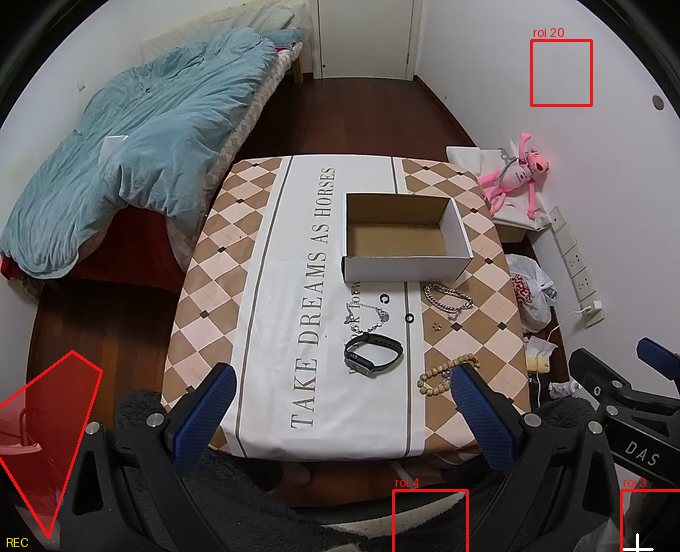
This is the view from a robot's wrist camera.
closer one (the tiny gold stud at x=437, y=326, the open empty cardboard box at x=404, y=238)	The tiny gold stud.
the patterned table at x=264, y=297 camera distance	38 cm.
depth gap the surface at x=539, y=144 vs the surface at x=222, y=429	38 cm.
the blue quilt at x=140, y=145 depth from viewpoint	36 cm.
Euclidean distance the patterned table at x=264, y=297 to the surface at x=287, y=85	235 cm.
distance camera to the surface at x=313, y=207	46 cm.
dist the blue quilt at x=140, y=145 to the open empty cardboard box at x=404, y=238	58 cm.
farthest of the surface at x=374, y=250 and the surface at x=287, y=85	The surface at x=287, y=85.
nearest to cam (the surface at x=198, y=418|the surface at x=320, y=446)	The surface at x=198, y=418.
